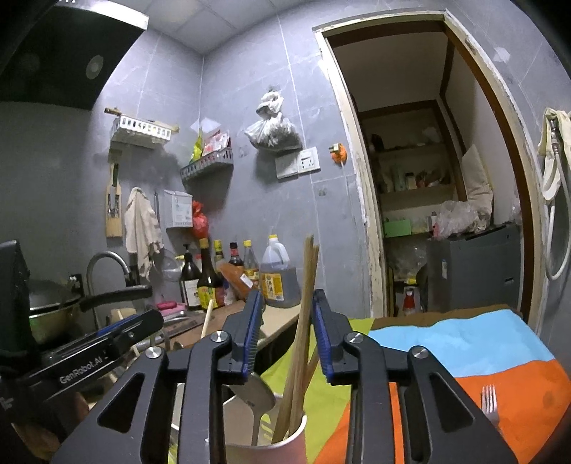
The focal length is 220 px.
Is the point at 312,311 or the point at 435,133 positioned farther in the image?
the point at 435,133

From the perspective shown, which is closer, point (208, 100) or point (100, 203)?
point (100, 203)

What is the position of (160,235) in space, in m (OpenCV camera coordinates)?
(-0.503, -0.011, 0.802)

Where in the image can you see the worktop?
(481, 342)

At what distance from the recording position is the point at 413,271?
65.17 inches

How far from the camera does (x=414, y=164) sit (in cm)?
166.1

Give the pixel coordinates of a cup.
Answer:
(285, 444)

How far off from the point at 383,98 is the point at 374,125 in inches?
12.23

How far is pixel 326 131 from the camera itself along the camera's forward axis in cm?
72.6

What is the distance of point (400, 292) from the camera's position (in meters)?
1.643

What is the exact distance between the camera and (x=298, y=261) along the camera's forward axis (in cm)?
80.0

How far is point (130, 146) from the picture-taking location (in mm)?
689

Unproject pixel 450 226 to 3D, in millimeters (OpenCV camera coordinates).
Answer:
(903, -64, 930)

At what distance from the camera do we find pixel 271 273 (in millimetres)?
744

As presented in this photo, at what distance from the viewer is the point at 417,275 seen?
4.774 feet

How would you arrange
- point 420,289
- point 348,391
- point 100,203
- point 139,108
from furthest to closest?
point 420,289 > point 139,108 > point 100,203 > point 348,391

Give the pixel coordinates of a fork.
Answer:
(489, 401)

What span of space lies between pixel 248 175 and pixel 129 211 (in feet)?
1.677

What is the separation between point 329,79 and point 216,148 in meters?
0.565

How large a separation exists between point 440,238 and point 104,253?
144.0 centimetres
